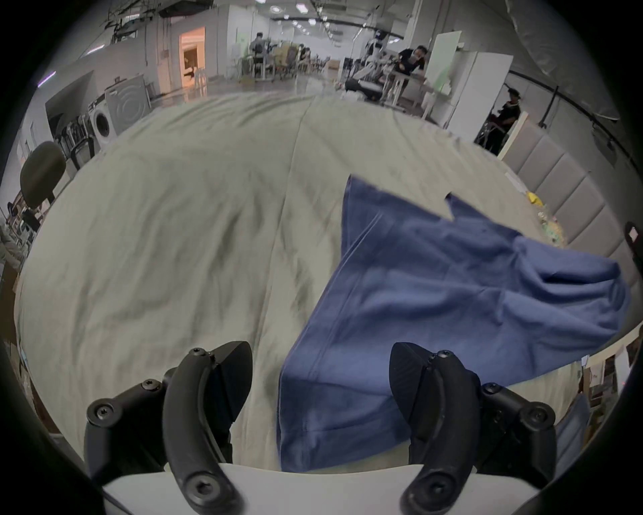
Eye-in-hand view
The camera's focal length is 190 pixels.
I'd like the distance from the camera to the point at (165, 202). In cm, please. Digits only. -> 18.7
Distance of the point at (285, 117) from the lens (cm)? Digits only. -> 37.2
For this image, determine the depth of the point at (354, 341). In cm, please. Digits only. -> 13.7
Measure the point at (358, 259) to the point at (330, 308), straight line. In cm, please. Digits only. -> 5.5
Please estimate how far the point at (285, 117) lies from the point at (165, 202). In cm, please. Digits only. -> 34.3
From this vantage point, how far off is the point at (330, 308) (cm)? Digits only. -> 14.7
